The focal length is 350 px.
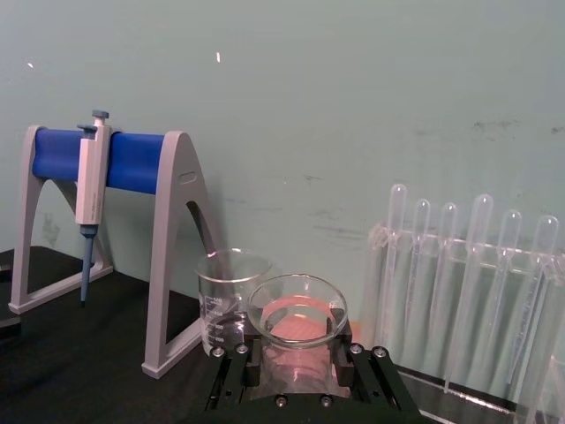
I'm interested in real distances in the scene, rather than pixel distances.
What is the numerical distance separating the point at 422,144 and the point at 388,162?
3.7 centimetres

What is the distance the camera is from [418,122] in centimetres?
34.1

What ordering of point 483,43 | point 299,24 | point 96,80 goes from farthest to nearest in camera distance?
point 96,80 > point 299,24 > point 483,43

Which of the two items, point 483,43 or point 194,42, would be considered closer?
point 483,43

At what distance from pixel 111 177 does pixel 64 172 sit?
0.330ft

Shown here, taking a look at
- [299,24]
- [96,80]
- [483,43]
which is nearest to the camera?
[483,43]

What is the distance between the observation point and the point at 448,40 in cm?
31.1

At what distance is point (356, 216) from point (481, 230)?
12.7 cm

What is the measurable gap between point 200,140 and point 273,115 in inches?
4.77

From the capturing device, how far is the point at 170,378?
398mm

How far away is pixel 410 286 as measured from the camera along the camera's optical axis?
380 millimetres

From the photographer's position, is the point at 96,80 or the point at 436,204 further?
the point at 96,80

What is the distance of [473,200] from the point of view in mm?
335

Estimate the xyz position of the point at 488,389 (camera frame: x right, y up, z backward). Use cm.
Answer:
(22.5, -19.1, -37.1)

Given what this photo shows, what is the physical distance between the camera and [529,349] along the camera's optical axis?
0.338 metres

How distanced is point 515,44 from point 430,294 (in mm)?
247

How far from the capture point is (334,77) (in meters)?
0.369

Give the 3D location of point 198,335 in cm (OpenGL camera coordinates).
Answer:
(-10.8, -16.2, -45.5)

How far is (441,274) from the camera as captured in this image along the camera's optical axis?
36.0 cm

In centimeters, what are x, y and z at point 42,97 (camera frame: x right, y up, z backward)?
(-43.7, 21.1, -63.3)

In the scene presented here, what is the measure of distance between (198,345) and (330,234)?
22.5cm

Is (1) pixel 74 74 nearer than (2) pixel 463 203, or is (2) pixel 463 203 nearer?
(2) pixel 463 203

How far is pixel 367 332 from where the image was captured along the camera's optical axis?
0.404m
